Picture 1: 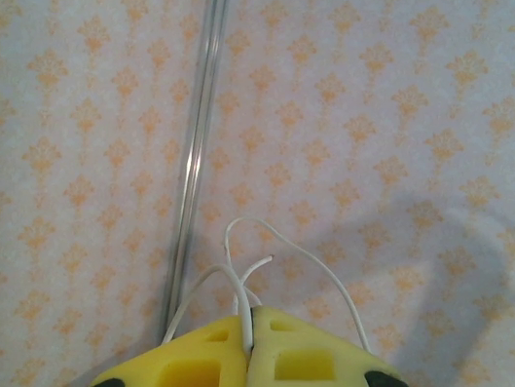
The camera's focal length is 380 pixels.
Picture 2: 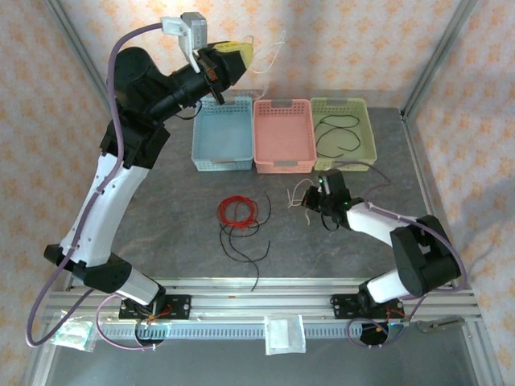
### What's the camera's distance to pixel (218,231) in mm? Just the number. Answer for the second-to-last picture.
865

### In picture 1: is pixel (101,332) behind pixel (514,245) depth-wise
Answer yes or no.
Yes

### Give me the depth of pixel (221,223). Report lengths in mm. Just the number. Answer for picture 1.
858

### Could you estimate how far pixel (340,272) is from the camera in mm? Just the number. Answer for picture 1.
752

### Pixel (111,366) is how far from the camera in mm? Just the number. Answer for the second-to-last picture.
825

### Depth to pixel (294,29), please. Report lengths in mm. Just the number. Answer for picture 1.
725

